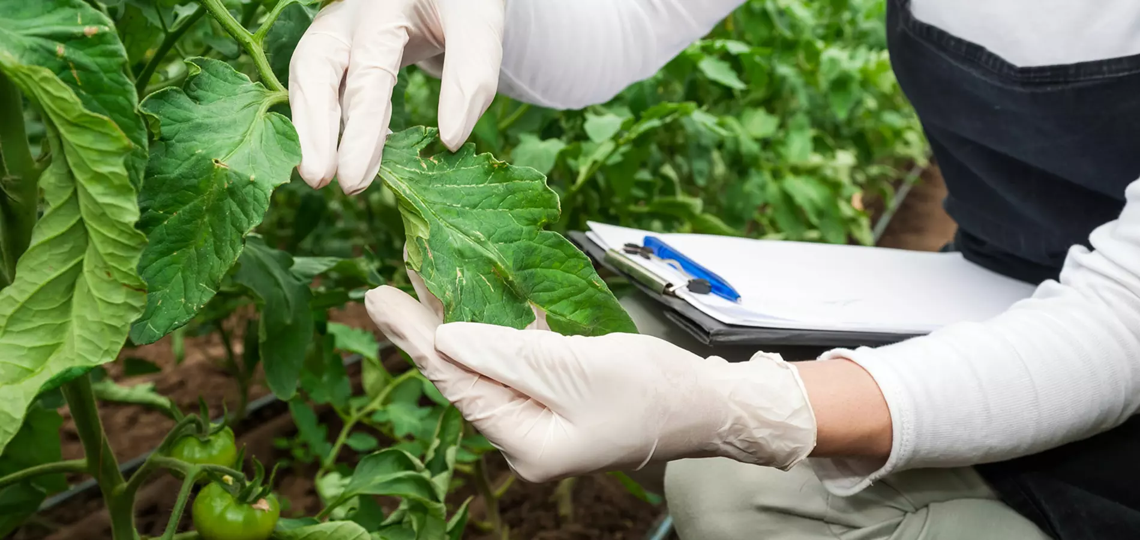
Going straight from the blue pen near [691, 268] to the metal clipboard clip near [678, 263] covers 1.6 centimeters.
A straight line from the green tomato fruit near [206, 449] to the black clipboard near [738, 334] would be 28.1 centimeters long.
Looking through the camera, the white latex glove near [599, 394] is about 52.8 centimeters away.
